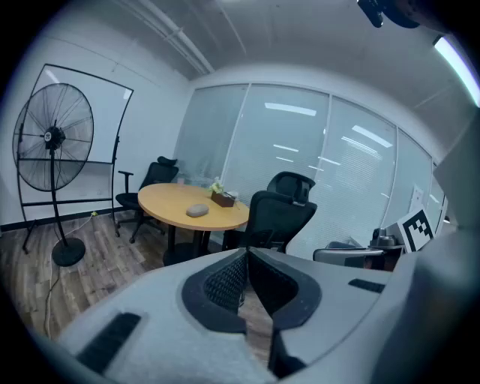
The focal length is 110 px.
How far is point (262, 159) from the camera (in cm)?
127.7
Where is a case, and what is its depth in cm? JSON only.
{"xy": [197, 211], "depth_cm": 63.3}
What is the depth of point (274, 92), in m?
1.155
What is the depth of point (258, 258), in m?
0.093
